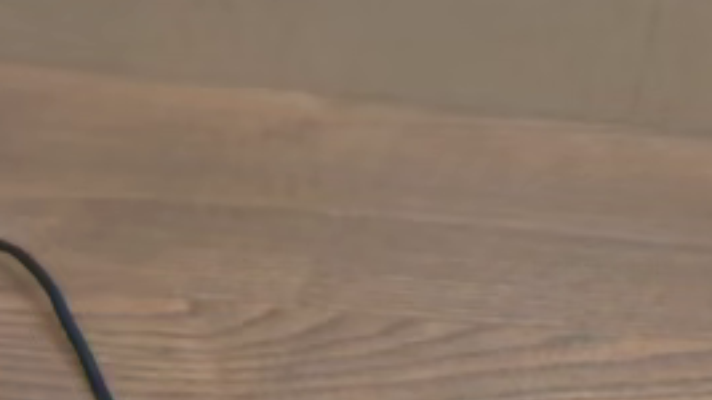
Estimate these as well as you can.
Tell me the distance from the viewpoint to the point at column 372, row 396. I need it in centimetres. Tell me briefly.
The point at column 372, row 396 sits 35.5cm from the camera.
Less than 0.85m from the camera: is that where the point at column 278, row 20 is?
yes
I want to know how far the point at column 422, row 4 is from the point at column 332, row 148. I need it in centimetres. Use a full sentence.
The real-world distance between the point at column 422, row 4 and the point at column 332, row 148 is approximately 11.8cm.
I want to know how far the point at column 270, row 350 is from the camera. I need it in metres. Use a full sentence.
Looking through the camera, the point at column 270, row 350 is about 0.379m away.
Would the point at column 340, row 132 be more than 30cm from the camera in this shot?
yes
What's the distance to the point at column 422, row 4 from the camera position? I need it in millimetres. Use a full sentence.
The point at column 422, row 4 appears at a camera distance of 583mm.
